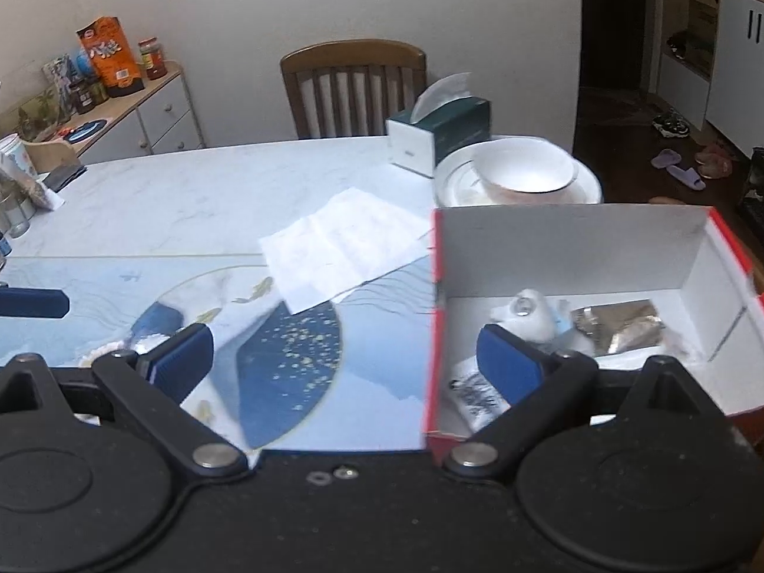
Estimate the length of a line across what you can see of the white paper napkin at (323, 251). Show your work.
Actual size ≈ 19.0 cm
Opposite edges: (271, 276), (410, 211)
Apparent size = √((410 − 271)² + (276 − 211)²) = 153 px
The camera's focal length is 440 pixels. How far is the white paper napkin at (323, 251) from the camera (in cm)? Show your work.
Depth = focal length × actual size / apparent size = 440 × 19.0 / 153 = 54.6 cm
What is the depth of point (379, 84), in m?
1.295
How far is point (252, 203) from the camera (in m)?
0.623
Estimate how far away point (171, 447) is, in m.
0.056
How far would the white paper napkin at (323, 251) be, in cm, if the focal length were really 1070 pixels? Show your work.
Depth = focal length × actual size / apparent size = 1070 × 19.0 / 153 = 132.9 cm
